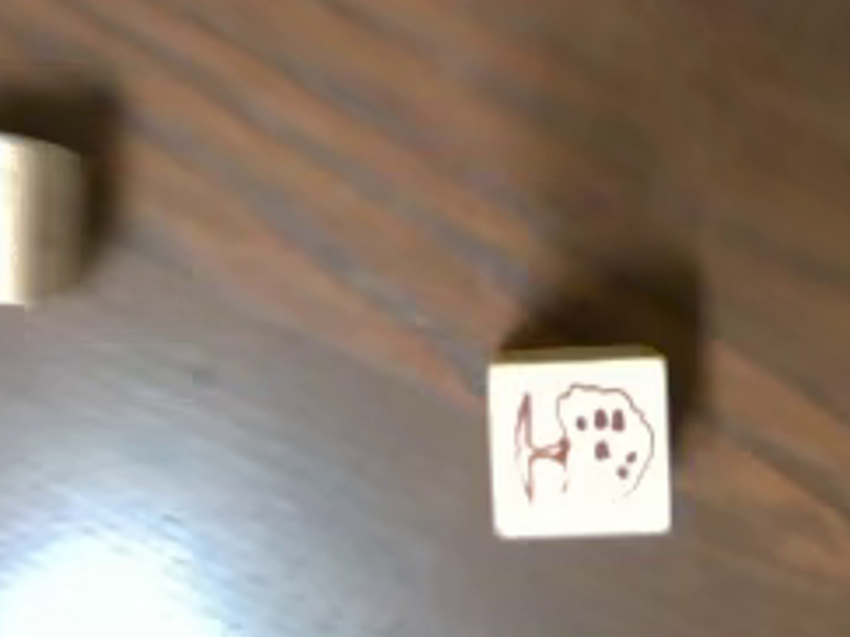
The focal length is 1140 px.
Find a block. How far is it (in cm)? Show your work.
Position in the image: (575, 400)
Edges: (575, 352), (582, 534)
Apparent size = √((582 - 575)² + (534 - 352)²) = 182 px
Physical size ≈ 3.2 cm
Depth = focal length · physical size / apparent size = 1140 · 3.2 / 182 = 20.0 cm
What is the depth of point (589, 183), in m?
0.224
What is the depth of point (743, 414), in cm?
22.5
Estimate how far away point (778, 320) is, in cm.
22.3
